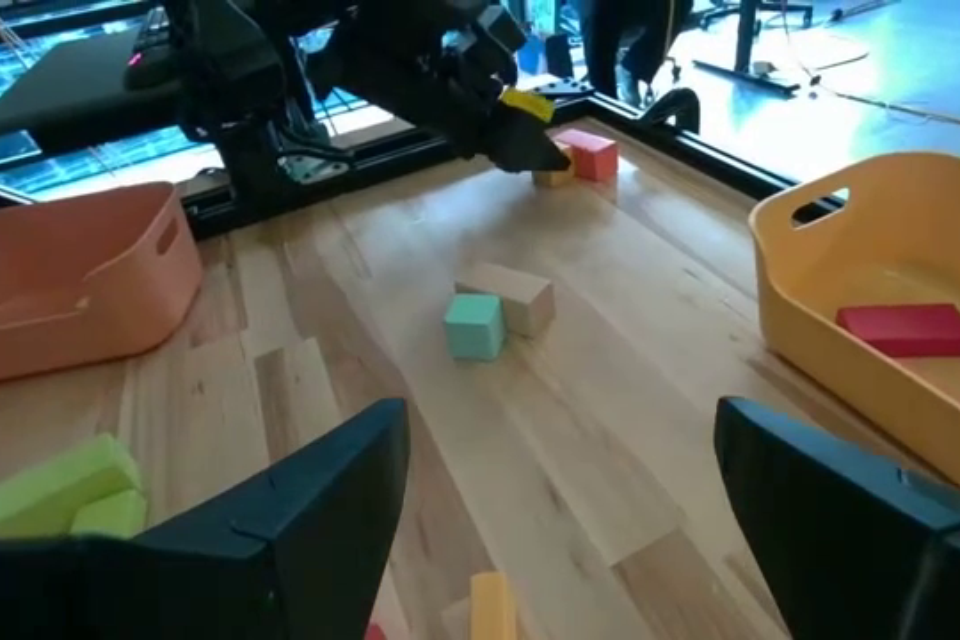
Depth estimate for the yellow tray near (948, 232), please. I need it in cm. Round it.

34

Robot, how far forward along the gripper's axis is the teal cube from your fingertips? I need it in cm. Round it.

23

The block near (907, 329), relative to the gripper: left side or right side?

right

is the teal cube left of the jaws

Yep

how far is the yellow tray off the gripper centerline, left or right? I need it in cm. Round it. Use signs: + is right.

+25

If we only count the gripper's forward direction, how far is the block near (907, 329) from the fingertips? I need it in cm. Round it.

20

